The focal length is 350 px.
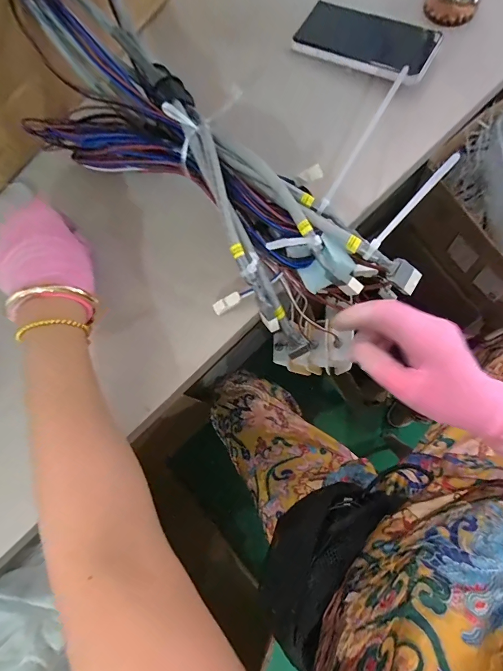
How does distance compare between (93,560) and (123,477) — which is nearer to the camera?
(93,560)

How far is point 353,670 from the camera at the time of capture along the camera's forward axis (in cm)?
16.9

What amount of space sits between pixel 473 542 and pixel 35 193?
1.794 ft

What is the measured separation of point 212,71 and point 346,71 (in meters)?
0.17

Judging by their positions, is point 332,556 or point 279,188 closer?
point 279,188

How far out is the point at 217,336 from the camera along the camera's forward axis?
1.171ft

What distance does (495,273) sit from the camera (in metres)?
0.72

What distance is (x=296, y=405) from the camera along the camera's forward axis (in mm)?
854

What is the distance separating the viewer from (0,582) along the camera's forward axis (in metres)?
0.45

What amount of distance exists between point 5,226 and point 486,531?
447mm

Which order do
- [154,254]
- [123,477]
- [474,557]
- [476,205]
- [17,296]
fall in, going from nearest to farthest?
[474,557] < [123,477] < [17,296] < [154,254] < [476,205]

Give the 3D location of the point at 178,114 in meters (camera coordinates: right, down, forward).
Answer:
(-0.062, -0.196, 0.347)

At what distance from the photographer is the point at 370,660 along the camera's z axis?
0.17m

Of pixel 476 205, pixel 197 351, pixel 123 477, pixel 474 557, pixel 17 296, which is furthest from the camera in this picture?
pixel 476 205

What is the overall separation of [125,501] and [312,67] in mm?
498

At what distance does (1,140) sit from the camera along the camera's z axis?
16.22 inches

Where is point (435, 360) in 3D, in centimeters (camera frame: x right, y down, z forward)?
(14.4, 2.1, 25.6)

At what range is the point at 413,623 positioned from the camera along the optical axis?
16.2 cm

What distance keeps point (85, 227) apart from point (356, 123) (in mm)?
329

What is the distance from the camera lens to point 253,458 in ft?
1.89

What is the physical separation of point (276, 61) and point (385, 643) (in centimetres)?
57.1

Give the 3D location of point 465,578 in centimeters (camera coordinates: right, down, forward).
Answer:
(13.5, 15.3, 19.0)
